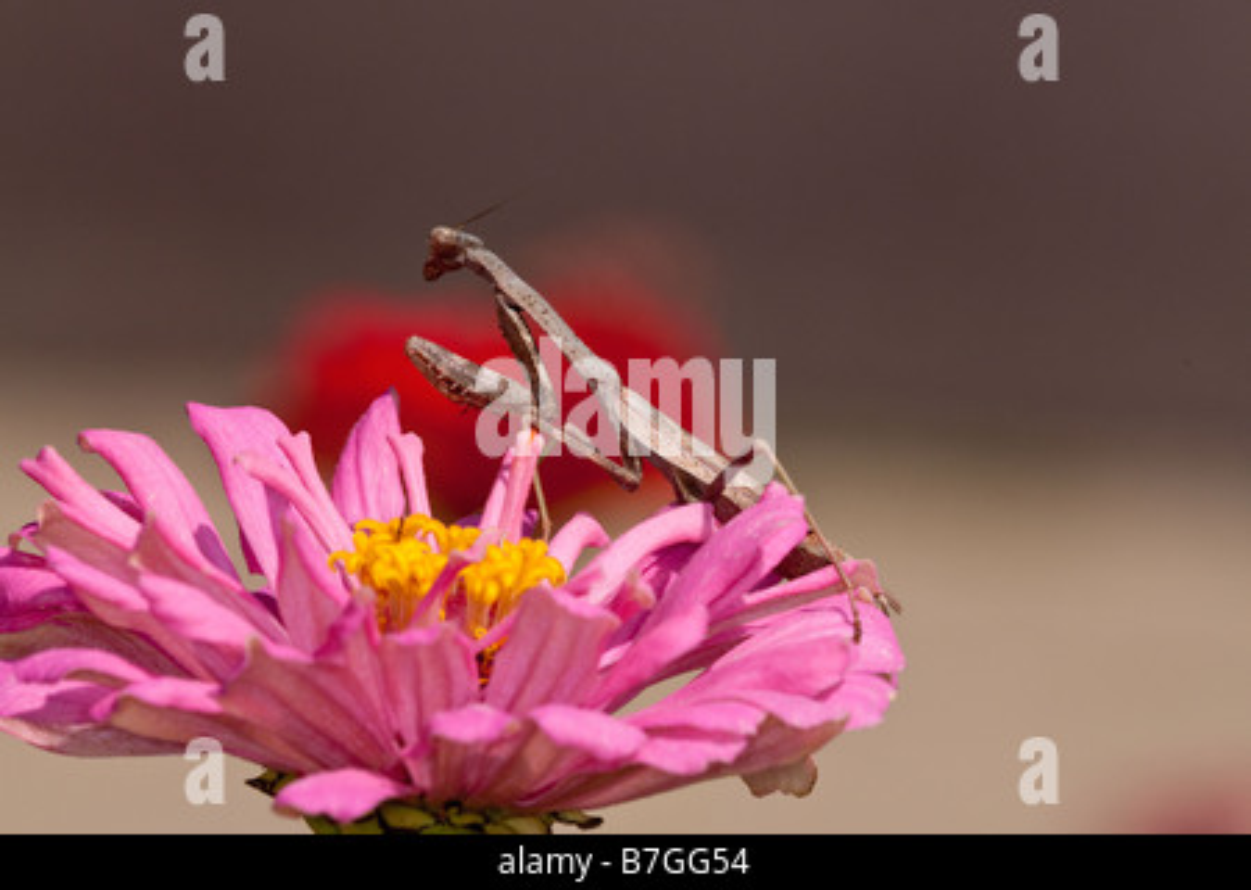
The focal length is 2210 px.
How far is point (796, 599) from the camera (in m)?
0.184
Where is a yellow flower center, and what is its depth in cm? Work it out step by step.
Location: (426, 560)
Opposite edges: (332, 560), (562, 582)
Span in pixels = √((562 − 332)² + (582 − 560)²) = 231 px
Physical span ≈ 1.9 cm
Distance from the camera = focal length × physical span / span in pixels = 2210 × 1.9 / 231 = 18.2 cm
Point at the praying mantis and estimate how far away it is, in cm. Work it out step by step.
Location: (618, 404)
Opposite edges: (423, 271), (896, 610)
Span in pixels = √((896 − 423)² + (610 − 271)²) = 582 px
Physical span ≈ 5.9 cm
Distance from the camera = focal length × physical span / span in pixels = 2210 × 5.9 / 582 = 22.4 cm
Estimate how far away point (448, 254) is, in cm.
23.4
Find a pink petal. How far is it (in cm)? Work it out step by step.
Location: (240, 482)
Opposite edges: (229, 410), (273, 579)
Span in pixels = √((273 − 229)² + (579 − 410)²) = 175 px
Physical span ≈ 1.5 cm
Distance from the camera = focal length × physical span / span in pixels = 2210 × 1.5 / 175 = 18.9 cm
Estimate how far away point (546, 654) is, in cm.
16.1
